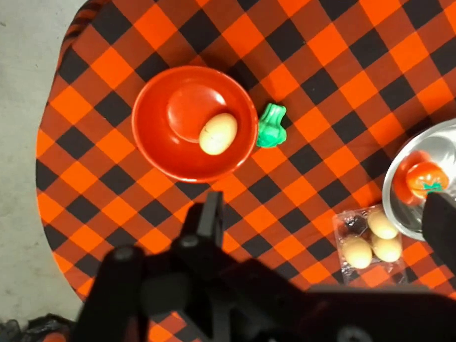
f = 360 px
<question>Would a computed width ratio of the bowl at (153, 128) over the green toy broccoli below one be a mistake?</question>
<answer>yes</answer>
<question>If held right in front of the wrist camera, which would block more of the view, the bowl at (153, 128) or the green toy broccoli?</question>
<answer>the bowl</answer>
